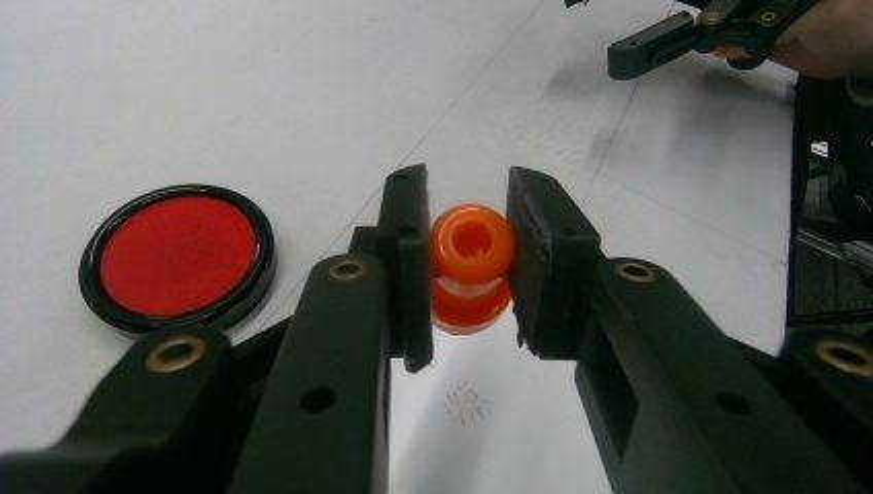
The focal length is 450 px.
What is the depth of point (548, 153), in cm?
25.4
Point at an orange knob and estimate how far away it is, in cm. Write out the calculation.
Pixel: (470, 233)
Opposite edges: (472, 204), (472, 332)
Apparent size = 332 − 204 = 128 px
Real size ≈ 3.1 cm
Depth = focal length × real size ÷ apparent size = 450 × 3.1 ÷ 128 = 10.9 cm
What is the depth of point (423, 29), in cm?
30.6
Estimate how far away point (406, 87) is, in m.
0.268
